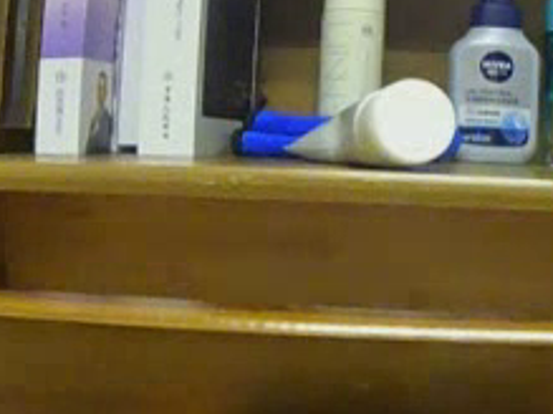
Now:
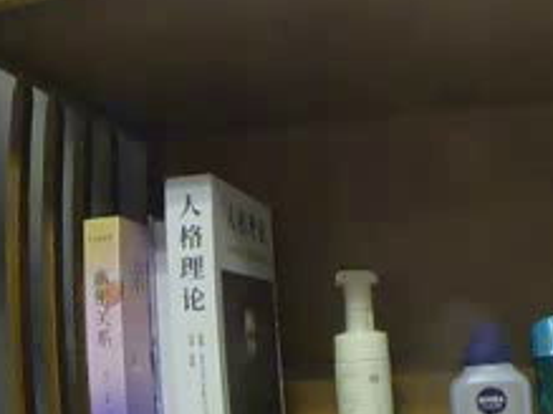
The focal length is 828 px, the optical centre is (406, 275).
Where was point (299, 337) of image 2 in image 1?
[280, 2]
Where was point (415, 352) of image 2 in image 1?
[410, 26]
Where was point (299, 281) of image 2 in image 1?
out of view
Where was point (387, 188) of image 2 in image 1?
out of view
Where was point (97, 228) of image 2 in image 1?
out of view
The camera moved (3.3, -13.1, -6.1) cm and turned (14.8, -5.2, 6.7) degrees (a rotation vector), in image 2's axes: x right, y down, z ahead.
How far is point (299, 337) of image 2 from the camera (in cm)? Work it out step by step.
Match in image 1: (280, 2)
Lens distortion: too large to triangulate
Depth by eye ≈ 74.5 cm
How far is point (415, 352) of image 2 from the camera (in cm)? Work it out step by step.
Match in image 1: (410, 26)
Lens distortion: too large to triangulate
Depth by eye ≈ 73.2 cm
